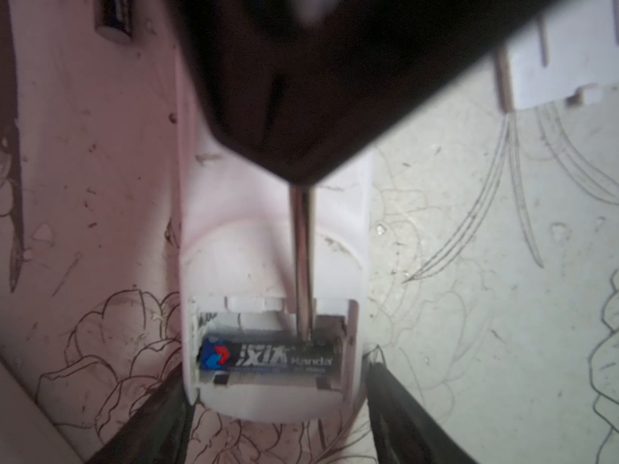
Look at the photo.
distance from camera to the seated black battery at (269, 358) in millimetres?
About 85 millimeters.
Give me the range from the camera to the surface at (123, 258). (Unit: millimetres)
About 86 millimeters.
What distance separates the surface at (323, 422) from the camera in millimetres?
About 102 millimeters.
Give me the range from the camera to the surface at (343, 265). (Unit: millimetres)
About 75 millimeters.
